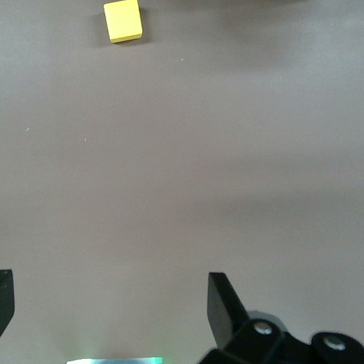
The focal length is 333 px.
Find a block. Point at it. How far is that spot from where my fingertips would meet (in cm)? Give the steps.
Where the fingertips would meet: at (114, 280), depth ≈ 16.4 cm
Block: at (123, 21), depth ≈ 48.3 cm
Ahead = object depth − fingertip depth = 48.3 − 16.4 = 31.9 cm
Right of the fingertips ≈ -0.7 cm
Down from the fingertips ≈ -26.2 cm
Straight-line distance = √(ahead² + right² + down²) = √(31.9² + (-0.7)² + (-26.2)²) = 41.3 cm
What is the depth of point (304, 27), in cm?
53.6
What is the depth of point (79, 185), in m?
0.589
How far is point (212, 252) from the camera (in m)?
0.620
